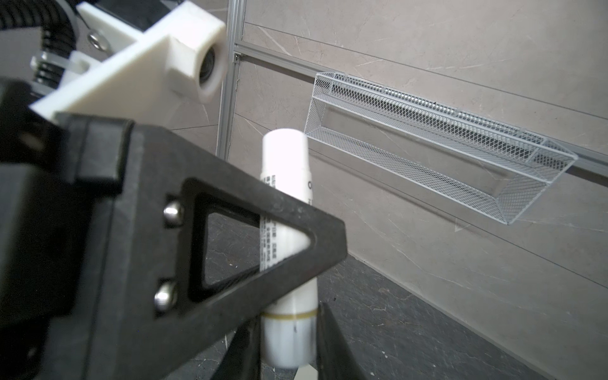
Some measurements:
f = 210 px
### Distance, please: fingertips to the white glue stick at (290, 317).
1.5 cm

